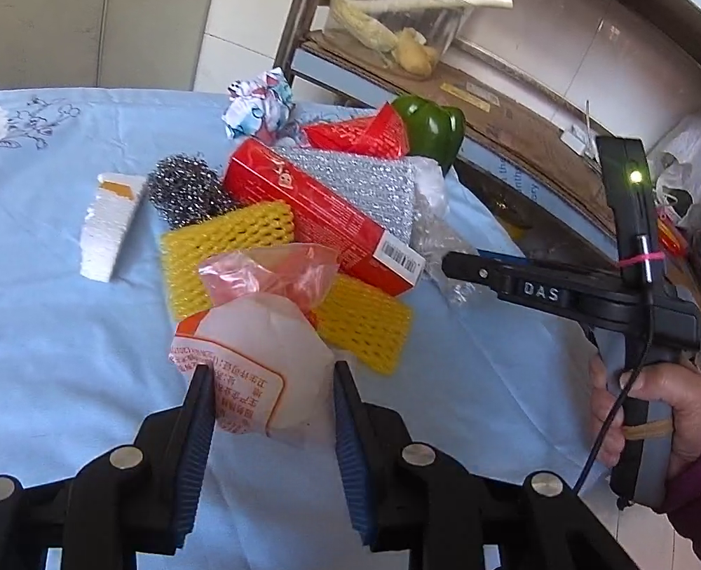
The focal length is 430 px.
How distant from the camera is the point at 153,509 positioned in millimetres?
65

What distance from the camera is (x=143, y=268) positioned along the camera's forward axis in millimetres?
232

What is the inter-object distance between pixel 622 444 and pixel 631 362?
0.053 meters

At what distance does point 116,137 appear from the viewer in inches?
11.77

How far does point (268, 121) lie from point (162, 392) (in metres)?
0.260

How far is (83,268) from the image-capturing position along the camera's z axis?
0.204m

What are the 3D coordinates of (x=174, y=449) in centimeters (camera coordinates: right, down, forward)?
(-3.6, 3.5, 8.1)

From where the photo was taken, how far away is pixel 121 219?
0.226 metres

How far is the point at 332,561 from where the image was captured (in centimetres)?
16.3

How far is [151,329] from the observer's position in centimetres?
20.8

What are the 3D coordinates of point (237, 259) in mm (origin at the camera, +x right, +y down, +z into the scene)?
(-35, -8, 133)

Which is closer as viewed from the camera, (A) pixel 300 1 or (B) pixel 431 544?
(B) pixel 431 544

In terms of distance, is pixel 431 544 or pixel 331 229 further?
pixel 331 229

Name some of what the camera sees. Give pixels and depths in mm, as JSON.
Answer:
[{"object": "cloth-covered counter", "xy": [11, 326], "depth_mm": 169}, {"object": "white-and-orange plastic wrapper", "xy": [256, 354], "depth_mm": 115}]

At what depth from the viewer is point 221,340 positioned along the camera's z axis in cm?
11.7

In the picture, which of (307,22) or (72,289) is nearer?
(72,289)

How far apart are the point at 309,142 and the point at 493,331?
0.658 ft

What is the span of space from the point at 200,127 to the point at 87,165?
11.6 cm
